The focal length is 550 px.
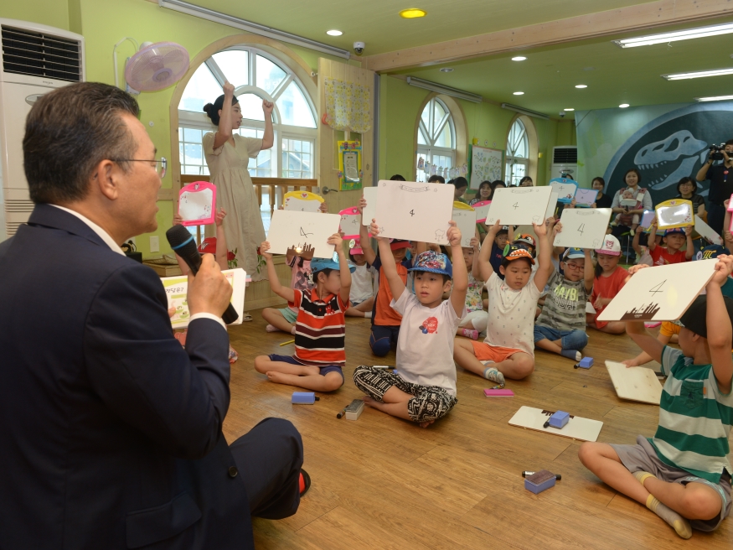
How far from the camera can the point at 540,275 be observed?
327 centimetres

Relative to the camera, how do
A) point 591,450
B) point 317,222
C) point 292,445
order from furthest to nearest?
point 317,222 > point 591,450 > point 292,445

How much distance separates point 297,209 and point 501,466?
2.60 m

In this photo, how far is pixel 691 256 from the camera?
495cm

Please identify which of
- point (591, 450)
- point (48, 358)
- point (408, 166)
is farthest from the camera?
point (408, 166)

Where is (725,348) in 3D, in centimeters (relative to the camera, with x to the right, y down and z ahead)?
(111, 23, 173)

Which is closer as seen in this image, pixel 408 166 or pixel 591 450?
pixel 591 450

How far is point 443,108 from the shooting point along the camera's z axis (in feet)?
28.1

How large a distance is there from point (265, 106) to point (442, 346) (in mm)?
2639

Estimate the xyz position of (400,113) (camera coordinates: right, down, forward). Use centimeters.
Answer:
(43, -208, 715)

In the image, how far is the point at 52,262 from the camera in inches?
34.8

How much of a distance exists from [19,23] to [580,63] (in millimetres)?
5711

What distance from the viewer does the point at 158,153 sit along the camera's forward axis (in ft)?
14.2

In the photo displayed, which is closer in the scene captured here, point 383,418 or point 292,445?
point 292,445

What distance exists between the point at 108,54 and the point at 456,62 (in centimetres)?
324

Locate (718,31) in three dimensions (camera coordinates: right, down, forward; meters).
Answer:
(3.22, -2.23, 5.12)

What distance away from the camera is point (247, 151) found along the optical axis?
15.4 ft

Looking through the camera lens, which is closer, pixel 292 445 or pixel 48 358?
pixel 48 358

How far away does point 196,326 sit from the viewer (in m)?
1.05

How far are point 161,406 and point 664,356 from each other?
1886 mm

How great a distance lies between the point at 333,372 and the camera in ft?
9.99

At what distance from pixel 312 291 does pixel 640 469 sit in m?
1.94

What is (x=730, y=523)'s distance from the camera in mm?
1888
